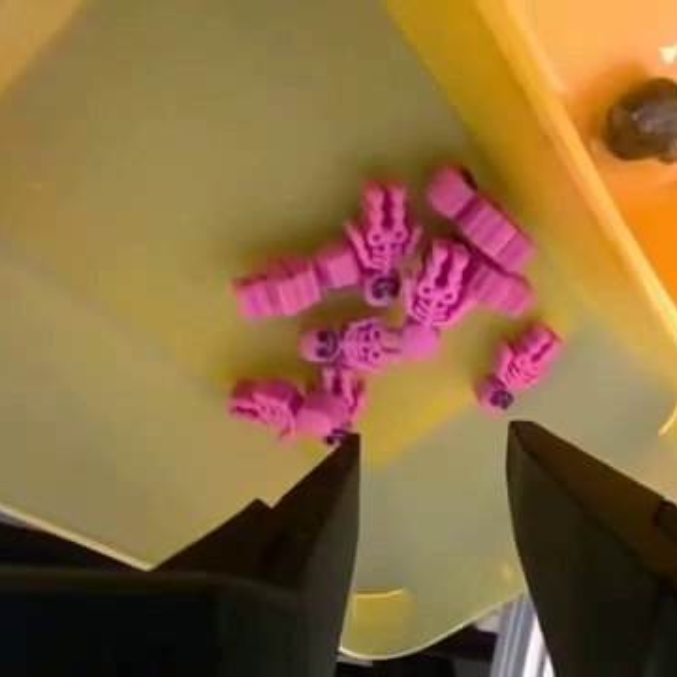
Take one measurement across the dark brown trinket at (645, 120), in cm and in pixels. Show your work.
Actual span ≈ 1.9 cm
Endpoints: (637, 84), (654, 158)
Span in pixels = √((654 - 637)² + (158 - 84)²) = 76 px
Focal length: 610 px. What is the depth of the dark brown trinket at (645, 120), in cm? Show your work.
Depth = focal length · actual span / span in pixels = 610 · 1.9 / 76 = 15.2 cm
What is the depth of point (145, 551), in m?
0.168
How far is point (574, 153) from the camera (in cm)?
10.4
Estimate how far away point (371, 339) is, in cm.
18.2
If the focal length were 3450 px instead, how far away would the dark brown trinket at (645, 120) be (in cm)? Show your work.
Depth = focal length · actual span / span in pixels = 3450 · 1.9 / 76 = 86.2 cm
